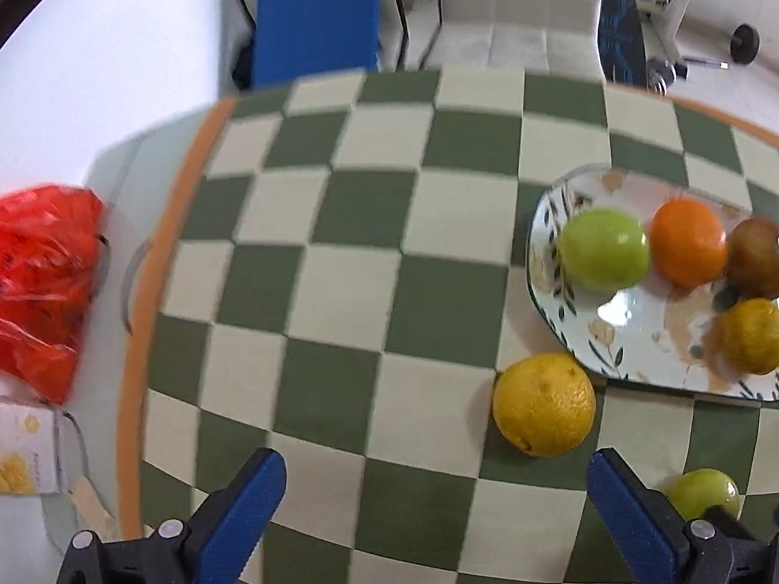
(1) A graduated filter darkens the photo progressively toward its top edge. Which of the yellow lemon near 545,401 or the green fruit near 605,253 gets darkened more?
Solution: the green fruit
(2) Starting a slow downward pan at the top of the picture, which would a viewer see before the other: the yellow lemon near 545,401 or the green fruit near 605,253?
Solution: the green fruit
(3) The floral oval plate near 655,334 would vanish from the frame earliest under a pan in which direction, left or right?
Solution: left
